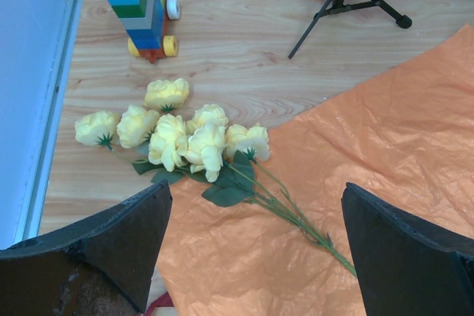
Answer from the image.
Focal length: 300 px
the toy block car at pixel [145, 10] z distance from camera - 34.4 cm
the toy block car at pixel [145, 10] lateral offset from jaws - left 13.2 cm
